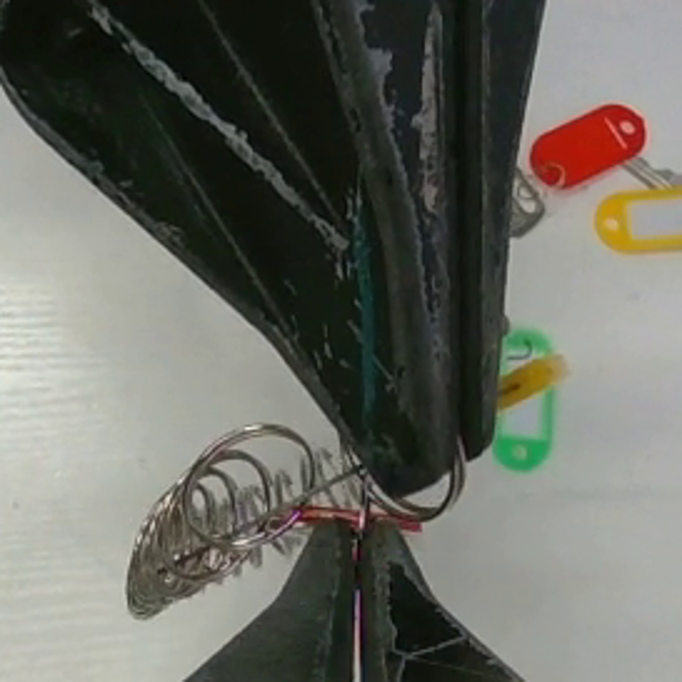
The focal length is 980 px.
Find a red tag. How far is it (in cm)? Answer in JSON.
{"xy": [585, 148], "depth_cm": 34.9}
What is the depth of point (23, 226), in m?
0.311
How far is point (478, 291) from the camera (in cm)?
11.7
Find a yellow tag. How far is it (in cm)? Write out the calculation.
Pixel: (613, 218)
Opposite edges: (657, 191), (663, 251)
Size in the image = sqrt((663 - 657)**2 + (251 - 191)**2) = 60 px
Actual size ~ 2.2 cm
Distance from the camera = focal length * actual size / size in the image = 980 * 2.2 / 60 = 35.9 cm
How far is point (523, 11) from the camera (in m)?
0.105
